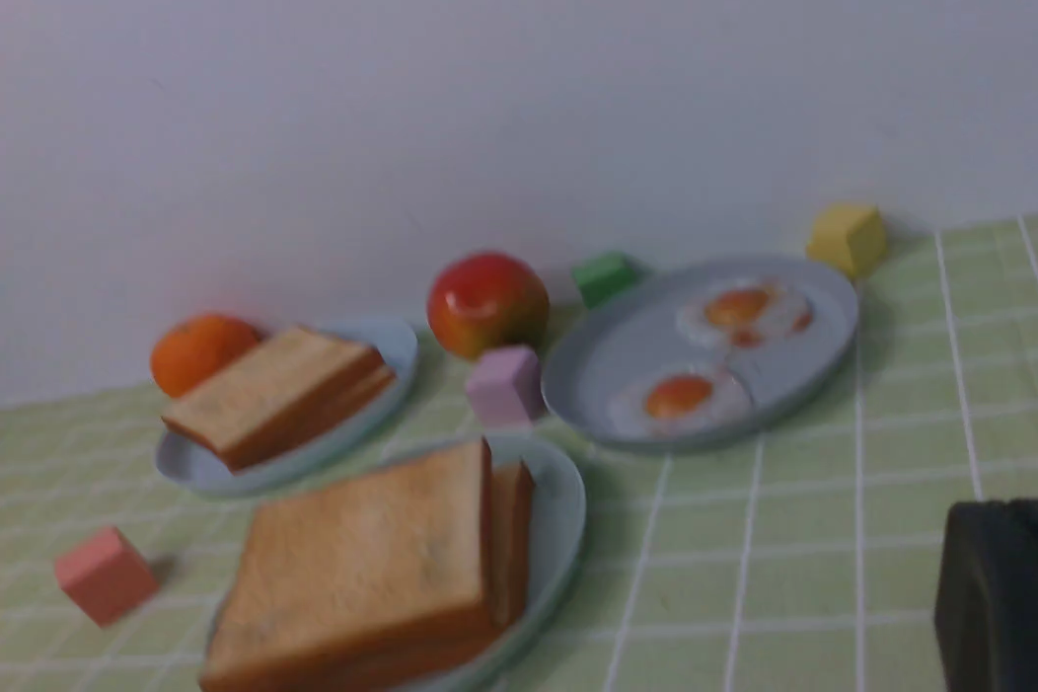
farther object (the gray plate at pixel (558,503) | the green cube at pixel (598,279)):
The green cube
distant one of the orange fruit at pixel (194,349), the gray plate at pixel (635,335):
The orange fruit
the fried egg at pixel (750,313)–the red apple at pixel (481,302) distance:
17 cm
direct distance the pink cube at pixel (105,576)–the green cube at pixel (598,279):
33 cm
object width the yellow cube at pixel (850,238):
5 cm
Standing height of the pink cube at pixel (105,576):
4 cm
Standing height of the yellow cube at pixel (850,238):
3 cm
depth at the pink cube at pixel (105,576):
48 cm
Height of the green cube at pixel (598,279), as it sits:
3 cm
